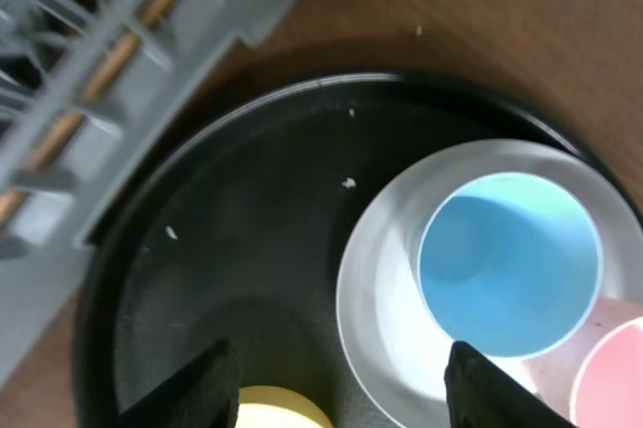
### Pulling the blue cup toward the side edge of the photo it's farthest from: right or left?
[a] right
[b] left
[b]

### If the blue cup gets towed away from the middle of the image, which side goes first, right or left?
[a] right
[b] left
[a]

